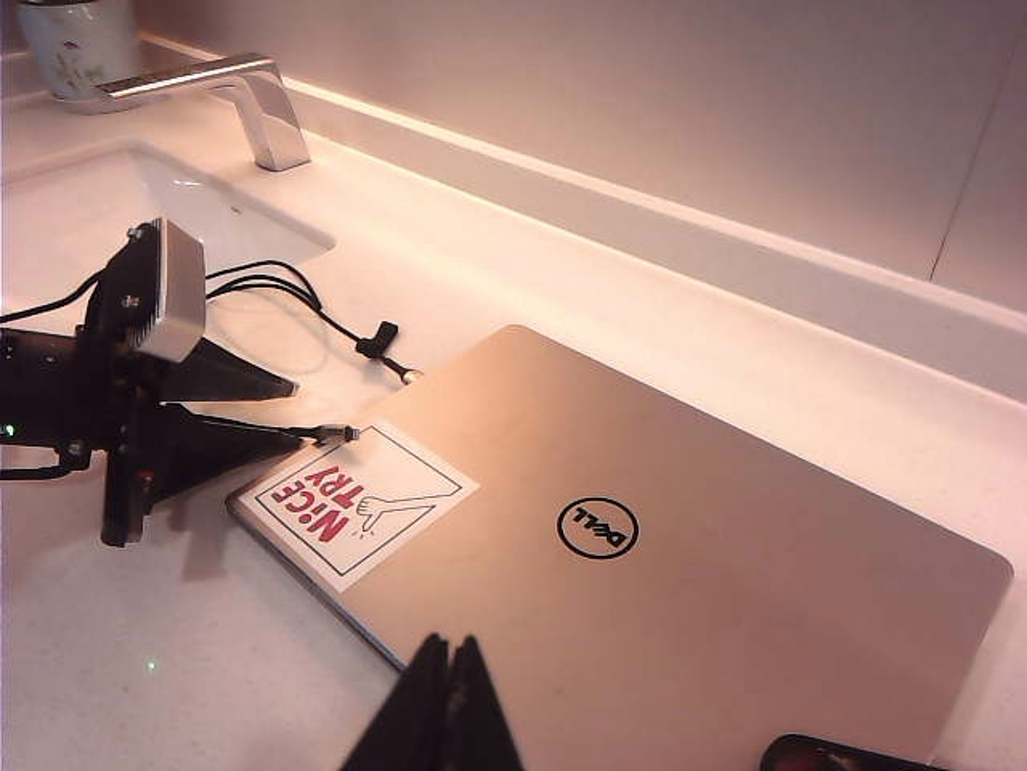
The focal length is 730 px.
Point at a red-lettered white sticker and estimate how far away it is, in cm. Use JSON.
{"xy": [355, 498], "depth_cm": 38.1}
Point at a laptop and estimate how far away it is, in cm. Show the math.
Location: (679, 595)
Edges: (316, 446), (934, 742)
Span in pixels = √((934 - 316)² + (742 - 446)²) = 685 px
Real span ≈ 32.1 cm
Depth = focal length · real span / span in pixels = 730 · 32.1 / 685 = 34.2 cm
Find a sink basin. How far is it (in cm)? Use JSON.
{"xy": [69, 208], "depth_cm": 73.3}
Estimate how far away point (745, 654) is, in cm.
30.7
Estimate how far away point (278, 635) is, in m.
0.342
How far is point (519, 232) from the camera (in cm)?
67.4
